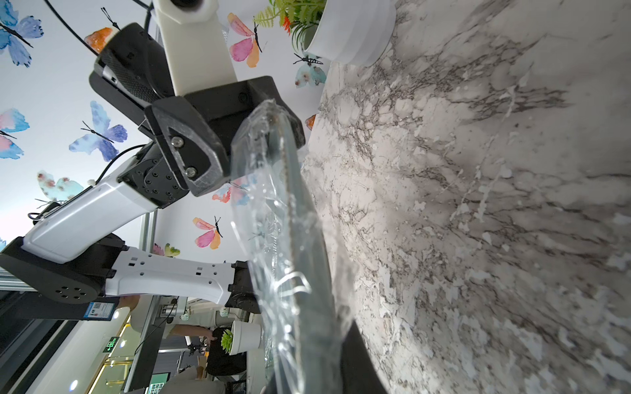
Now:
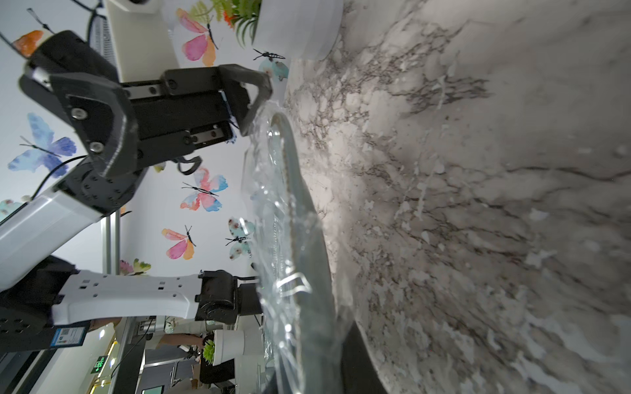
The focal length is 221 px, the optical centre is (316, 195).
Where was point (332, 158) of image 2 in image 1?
[376, 160]
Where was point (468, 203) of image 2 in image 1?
[539, 206]
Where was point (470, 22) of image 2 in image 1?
[547, 37]
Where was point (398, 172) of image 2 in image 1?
[456, 175]
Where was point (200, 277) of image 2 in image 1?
[233, 266]
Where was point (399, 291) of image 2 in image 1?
[453, 289]
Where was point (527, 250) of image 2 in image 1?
[609, 253]
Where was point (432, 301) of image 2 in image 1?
[493, 299]
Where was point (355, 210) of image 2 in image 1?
[402, 211]
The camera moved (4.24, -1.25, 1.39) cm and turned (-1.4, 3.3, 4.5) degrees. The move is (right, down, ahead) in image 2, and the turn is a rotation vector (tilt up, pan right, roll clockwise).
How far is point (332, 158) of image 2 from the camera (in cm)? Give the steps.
Same point in image 1: (376, 160)
Lens distortion: small
Corrected for the turn = (376, 160) rotated by (1.4, -3.3, -4.5) degrees = (360, 151)
Disparity in x = 360 − 332 = 28 px
Pixels from centre = 360 − 316 = 44 px
Depth = (focal length × move right − pixels from centre × move ahead) ÷ disparity = (221 × 4.24 − 44 × 1.39) ÷ 28 = (937.04 − 61.16) ÷ 28 = 875.88 ÷ 28 = 31.3 cm
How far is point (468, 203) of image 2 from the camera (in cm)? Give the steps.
Same point in image 1: (539, 206)
Lens distortion: small
Corrected for the turn = (539, 206) rotated by (1.4, -3.3, -4.5) degrees = (515, 184)
Disparity in x = 515 − 468 = 47 px
Pixels from centre = 515 − 316 = 199 px
Depth = (focal length × move right − pixels from centre × move ahead) ÷ disparity = (221 × 4.24 − 199 × 1.39) ÷ 47 = (937.04 − 276.61) ÷ 47 = 660.43 ÷ 47 = 14.1 cm
